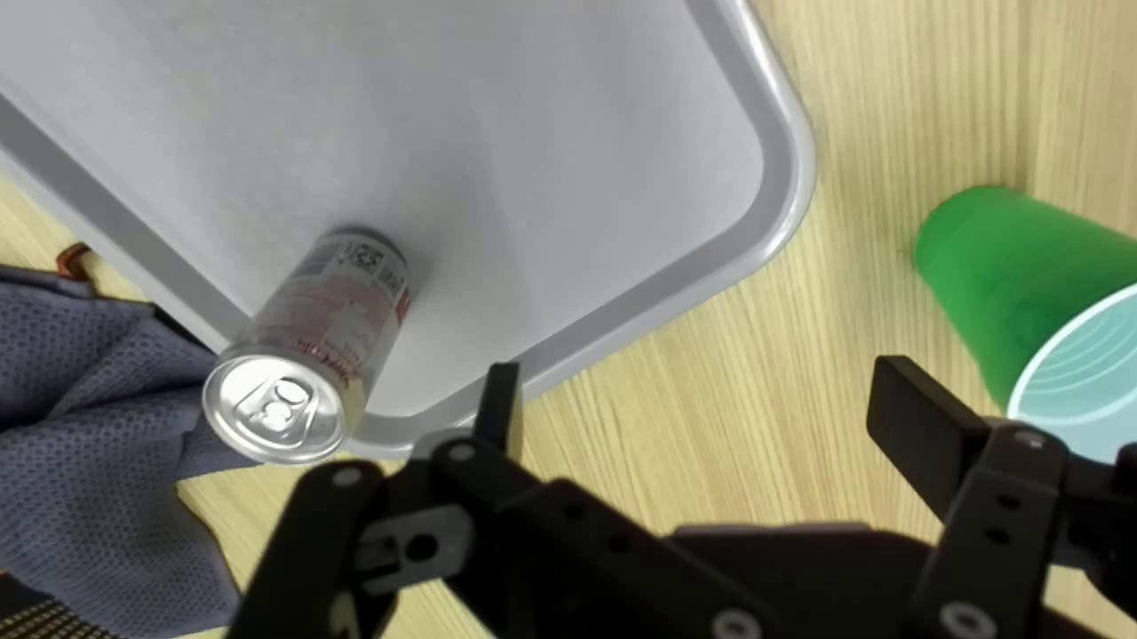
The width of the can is 5.4 cm.
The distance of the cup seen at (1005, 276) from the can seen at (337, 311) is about 26.1 cm.
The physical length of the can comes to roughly 11.4 cm.
